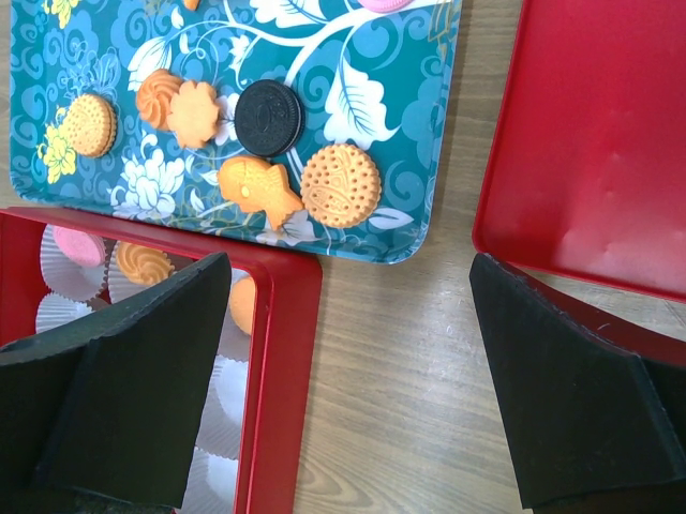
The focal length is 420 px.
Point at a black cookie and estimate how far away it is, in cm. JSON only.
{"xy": [270, 115], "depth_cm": 25.1}
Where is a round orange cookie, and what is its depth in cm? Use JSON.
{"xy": [341, 182], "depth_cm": 23.7}
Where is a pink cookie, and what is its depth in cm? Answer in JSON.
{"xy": [84, 248], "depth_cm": 32.9}
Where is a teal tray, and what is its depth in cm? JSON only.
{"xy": [370, 74], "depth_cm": 23.8}
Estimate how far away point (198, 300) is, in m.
0.126
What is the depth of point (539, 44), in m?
0.203
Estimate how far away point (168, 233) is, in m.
0.271
